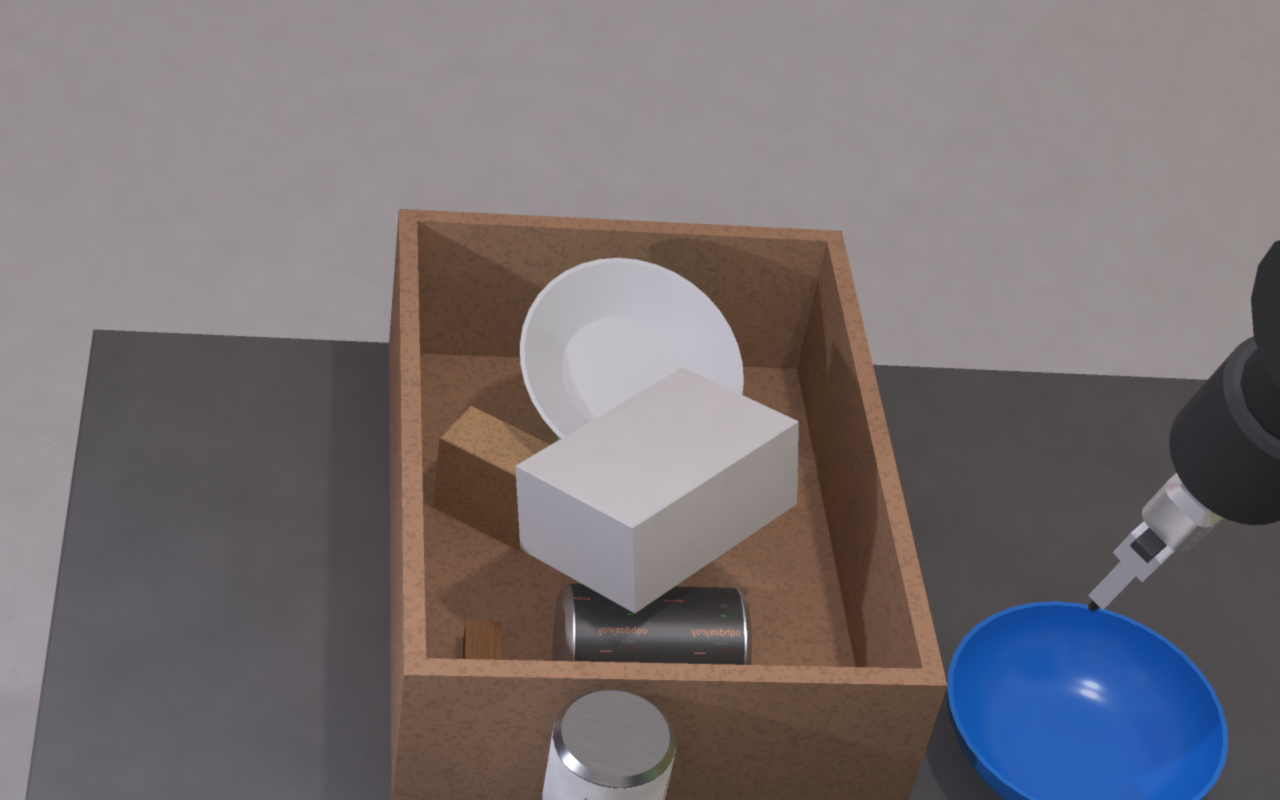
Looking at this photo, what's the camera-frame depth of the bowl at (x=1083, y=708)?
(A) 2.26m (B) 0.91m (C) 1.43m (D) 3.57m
C
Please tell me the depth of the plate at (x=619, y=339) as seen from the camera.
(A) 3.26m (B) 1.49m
B
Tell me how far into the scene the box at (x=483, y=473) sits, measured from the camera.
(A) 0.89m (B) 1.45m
B
